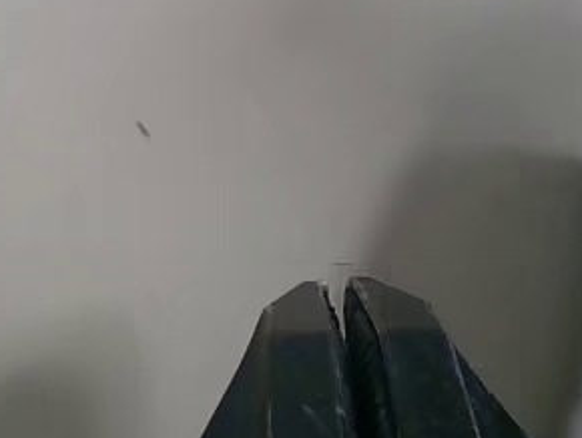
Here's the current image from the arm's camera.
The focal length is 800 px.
What is the depth value of the surface at (348,428)? In millimeters, please.
Answer: 70 mm
How far away does the surface at (285,193) sit from the point where this was shot? In millimeters, please.
Answer: 148 mm
How far is the surface at (296,37) from where the picture was taken? In millimeters, please.
Answer: 179 mm
How much distance separates the camera from the surface at (348,145)? In millimeters, please.
Answer: 165 mm
Which is closer: the surface at (61,244), the surface at (296,207)?
Answer: the surface at (61,244)
Compute the depth of the surface at (189,123) in camera coordinates. In millimeters, please.
Answer: 147 mm
Give the 3D distance separating the surface at (61,244) and the surface at (296,37). In millimeters, please.
Answer: 83 mm
